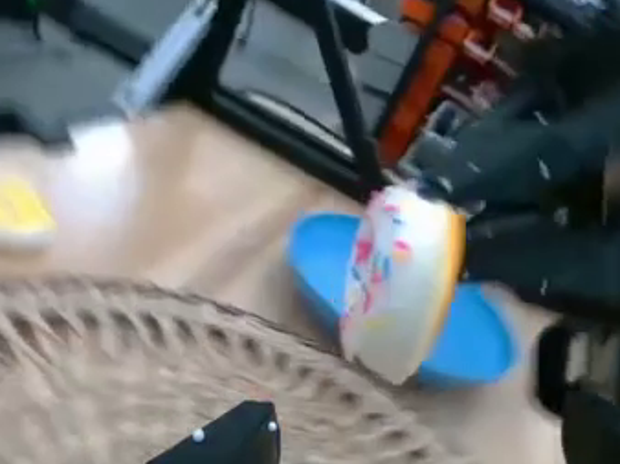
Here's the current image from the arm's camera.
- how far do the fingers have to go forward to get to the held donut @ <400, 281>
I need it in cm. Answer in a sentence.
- Along where the gripper points, the separation between its tips and the held donut @ <400, 281> is 2.6 cm.
